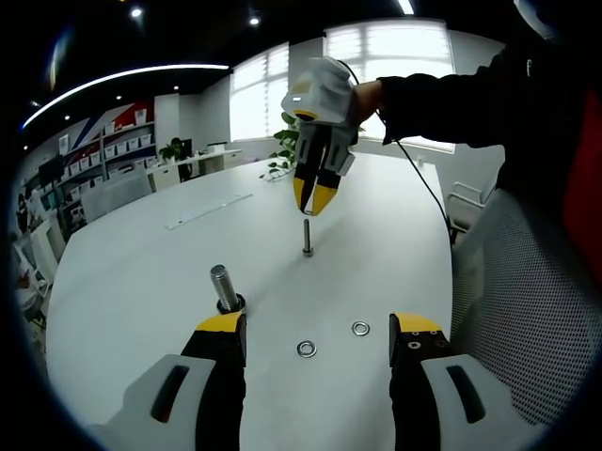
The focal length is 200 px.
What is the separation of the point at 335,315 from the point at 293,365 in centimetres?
7.7

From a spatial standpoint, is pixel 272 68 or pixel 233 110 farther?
pixel 233 110

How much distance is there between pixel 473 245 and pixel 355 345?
0.887ft

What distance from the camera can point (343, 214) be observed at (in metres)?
0.47

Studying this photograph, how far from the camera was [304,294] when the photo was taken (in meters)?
0.24

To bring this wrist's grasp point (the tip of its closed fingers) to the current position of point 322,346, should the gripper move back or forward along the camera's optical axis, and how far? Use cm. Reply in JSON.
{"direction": "forward", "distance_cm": 5.9}

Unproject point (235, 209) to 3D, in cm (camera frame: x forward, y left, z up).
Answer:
(51.5, 21.0, 5.5)

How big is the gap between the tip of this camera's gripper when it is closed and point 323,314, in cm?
10.5

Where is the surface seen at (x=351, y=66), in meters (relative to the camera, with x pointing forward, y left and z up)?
(2.039, -0.538, 2.263)

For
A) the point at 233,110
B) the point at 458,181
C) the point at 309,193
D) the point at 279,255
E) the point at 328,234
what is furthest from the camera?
the point at 233,110

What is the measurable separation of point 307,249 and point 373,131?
248.7 cm

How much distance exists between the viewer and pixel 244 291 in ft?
0.80

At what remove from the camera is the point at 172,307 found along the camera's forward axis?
0.20 metres

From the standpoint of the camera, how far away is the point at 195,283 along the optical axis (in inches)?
9.78

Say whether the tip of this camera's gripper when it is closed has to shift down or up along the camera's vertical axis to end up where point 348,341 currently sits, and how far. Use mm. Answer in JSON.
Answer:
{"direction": "down", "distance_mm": 56}

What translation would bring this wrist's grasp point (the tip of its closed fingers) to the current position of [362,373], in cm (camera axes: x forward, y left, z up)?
(2.8, -4.2, -7.4)

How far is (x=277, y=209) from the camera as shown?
497mm

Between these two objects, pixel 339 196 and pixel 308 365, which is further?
pixel 339 196

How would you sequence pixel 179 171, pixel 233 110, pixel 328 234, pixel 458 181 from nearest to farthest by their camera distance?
pixel 328 234 → pixel 458 181 → pixel 179 171 → pixel 233 110

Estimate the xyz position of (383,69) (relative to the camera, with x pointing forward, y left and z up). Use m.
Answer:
(1.841, -0.919, 2.083)

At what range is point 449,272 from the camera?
26.5 centimetres

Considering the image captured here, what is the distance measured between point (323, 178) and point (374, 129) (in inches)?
97.95

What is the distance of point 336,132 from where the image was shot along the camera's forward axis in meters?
0.23

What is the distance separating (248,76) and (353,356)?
462.0 centimetres

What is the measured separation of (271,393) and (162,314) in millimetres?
175

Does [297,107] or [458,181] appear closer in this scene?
[297,107]

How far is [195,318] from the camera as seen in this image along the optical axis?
7.60 inches
